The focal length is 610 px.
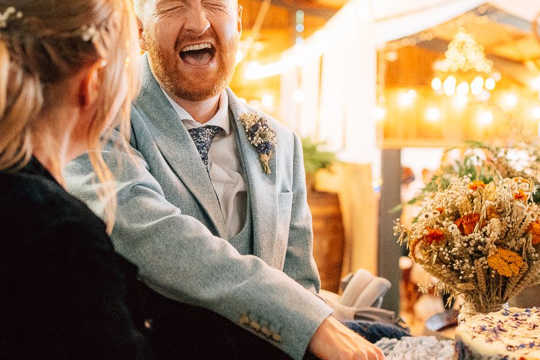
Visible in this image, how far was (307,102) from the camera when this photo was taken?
6739 mm

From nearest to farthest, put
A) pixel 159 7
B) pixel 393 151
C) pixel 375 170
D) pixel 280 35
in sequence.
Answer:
pixel 159 7 < pixel 393 151 < pixel 375 170 < pixel 280 35

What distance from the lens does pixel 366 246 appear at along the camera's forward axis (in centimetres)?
410

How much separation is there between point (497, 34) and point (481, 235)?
36.3 feet

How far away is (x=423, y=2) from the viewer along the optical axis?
17.6ft

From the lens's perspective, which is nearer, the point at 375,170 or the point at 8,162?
the point at 8,162

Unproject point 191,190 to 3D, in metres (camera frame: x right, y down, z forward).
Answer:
(-0.16, 0.02, 1.25)

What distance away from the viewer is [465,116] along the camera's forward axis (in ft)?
43.9

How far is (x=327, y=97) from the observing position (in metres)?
5.84

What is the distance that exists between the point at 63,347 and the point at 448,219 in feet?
2.78

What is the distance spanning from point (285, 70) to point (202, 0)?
247 inches

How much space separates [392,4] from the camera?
5.27m

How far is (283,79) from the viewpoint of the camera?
302 inches

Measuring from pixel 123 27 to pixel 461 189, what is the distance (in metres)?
0.80

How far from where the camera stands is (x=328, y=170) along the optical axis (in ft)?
15.9

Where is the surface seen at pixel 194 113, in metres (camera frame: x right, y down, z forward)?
(-0.18, -0.16, 1.41)

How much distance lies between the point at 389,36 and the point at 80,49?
230 inches

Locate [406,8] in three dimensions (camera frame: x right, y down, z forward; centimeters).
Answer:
(124, -156, 548)

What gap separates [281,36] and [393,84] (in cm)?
269

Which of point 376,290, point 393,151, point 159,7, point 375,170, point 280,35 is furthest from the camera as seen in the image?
point 280,35

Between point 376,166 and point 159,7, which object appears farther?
point 376,166

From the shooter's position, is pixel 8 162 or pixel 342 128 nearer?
pixel 8 162

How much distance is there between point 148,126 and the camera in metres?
1.29
